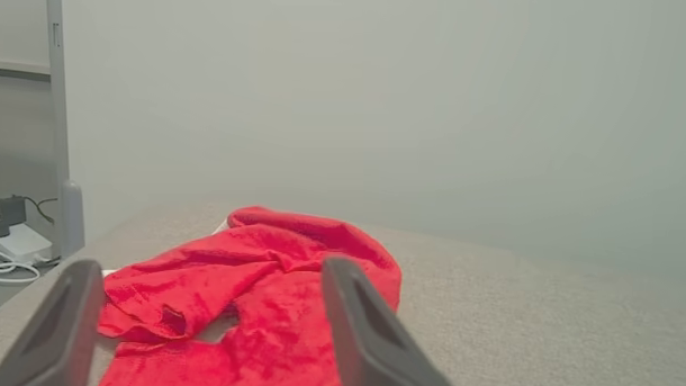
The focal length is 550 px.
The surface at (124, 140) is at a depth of 34.7 in.
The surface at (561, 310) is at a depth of 17.2 in.
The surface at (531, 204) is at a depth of 32.8 in.
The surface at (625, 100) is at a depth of 30.7 in.
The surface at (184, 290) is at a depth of 13.9 in.
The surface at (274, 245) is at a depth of 16.2 in.
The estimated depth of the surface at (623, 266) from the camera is 33.1 in.
